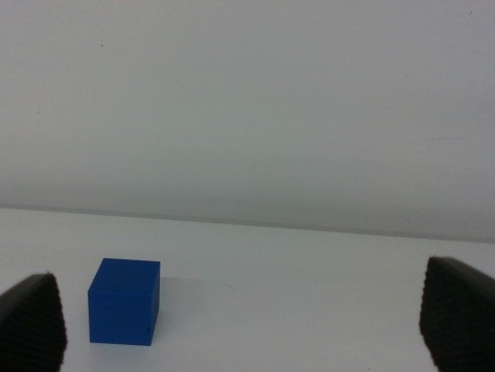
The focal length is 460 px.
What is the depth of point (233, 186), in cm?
65.0
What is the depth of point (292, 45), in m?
0.575
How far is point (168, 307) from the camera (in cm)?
43.7
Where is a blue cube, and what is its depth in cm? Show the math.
Location: (125, 301)
Opposite edges: (120, 343), (125, 259)
Apparent size = √((125 − 120)² + (343 − 259)²) = 84 px
True size ≈ 6.9 cm
Distance = focal length × true size / apparent size = 460 × 6.9 / 84 = 37.8 cm
